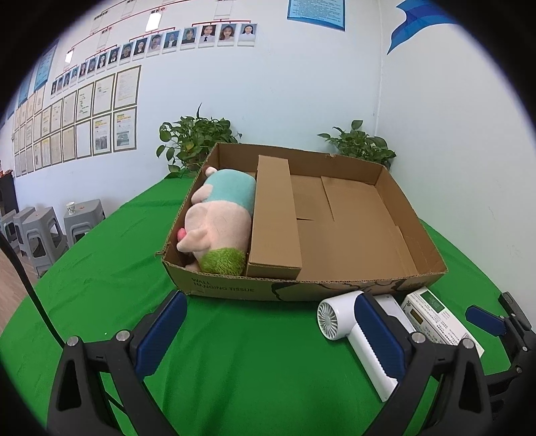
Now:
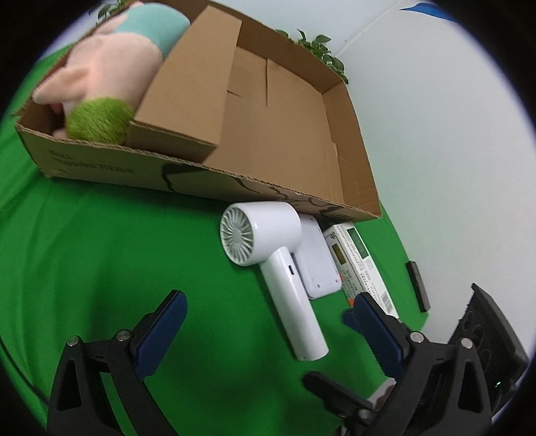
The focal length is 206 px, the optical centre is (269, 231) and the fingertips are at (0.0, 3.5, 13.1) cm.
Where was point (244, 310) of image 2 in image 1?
[338, 369]
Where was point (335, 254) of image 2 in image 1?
[413, 317]
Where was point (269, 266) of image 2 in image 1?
[353, 336]
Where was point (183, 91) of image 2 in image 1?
[271, 238]
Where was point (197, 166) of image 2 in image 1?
[292, 281]
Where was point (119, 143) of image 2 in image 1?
[240, 274]
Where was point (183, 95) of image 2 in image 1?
[272, 240]
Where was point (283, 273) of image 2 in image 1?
[362, 339]
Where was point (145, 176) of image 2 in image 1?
[261, 292]
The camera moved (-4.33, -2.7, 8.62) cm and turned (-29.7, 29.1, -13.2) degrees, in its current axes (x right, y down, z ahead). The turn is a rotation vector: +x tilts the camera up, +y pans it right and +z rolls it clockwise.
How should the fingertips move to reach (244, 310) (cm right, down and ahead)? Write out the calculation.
Match in image 1: (338, 369)
Lens distortion: too large to triangulate
Depth by eye ≈ 18.1 cm
Right of the camera ≈ -2.4 cm
Down from the camera ≈ 7.3 cm
From the fingertips = (right, down, depth) − fingertips = (-2.4, 7.3, 18.1) − (0.0, 3.5, 13.1) = (-2.4, 3.8, 5.0) cm
Would closing now pinch that exact spot? no
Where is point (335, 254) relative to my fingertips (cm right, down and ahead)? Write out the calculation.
Match in image 1: (413, 317)
Lens distortion: too large to triangulate
Depth by eye ≈ 28.5 cm
Right of the camera ≈ 9.4 cm
Down from the camera ≈ 3.3 cm
From the fingertips = (right, down, depth) − fingertips = (9.4, 3.3, 28.5) − (0.0, 3.5, 13.1) = (9.4, -0.2, 15.4) cm
Would closing now pinch that exact spot? no
